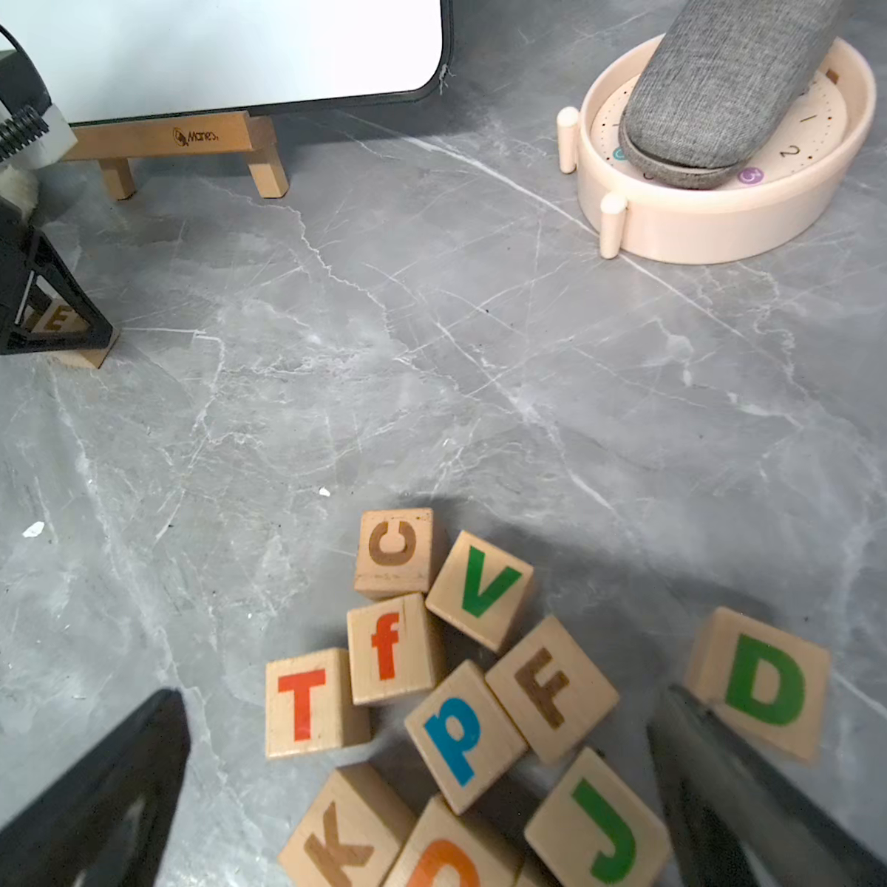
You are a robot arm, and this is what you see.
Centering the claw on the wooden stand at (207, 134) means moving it 5.1 inches to the left and 4.2 inches up.
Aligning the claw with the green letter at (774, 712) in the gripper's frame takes 4.1 inches to the right and 1.6 inches down.
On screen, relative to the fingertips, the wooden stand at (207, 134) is higher.
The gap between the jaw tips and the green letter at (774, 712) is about 4.6 inches.
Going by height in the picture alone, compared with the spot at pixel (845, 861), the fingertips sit higher.
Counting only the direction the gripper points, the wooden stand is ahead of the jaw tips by 12.1 inches.
